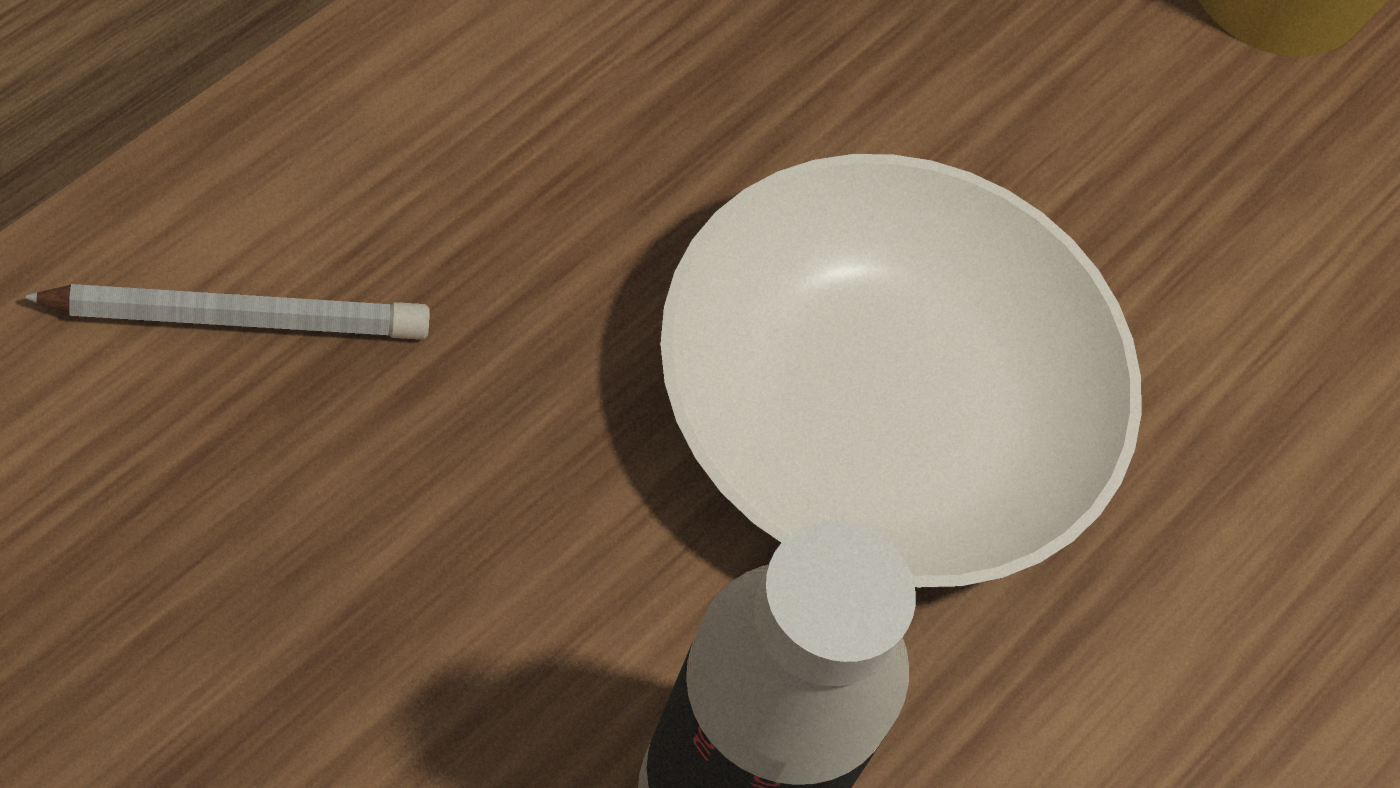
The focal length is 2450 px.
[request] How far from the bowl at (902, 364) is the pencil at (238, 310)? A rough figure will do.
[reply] 7 inches
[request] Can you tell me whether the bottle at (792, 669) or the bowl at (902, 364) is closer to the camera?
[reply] the bottle
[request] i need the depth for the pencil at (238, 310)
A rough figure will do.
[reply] 24 inches
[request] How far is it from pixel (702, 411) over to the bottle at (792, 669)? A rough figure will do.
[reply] 6 inches
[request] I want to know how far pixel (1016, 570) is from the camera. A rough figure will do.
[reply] 24 inches
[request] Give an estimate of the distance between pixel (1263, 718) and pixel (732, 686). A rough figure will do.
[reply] 7 inches
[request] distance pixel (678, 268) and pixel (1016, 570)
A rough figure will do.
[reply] 5 inches
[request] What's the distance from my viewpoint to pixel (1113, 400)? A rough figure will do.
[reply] 25 inches
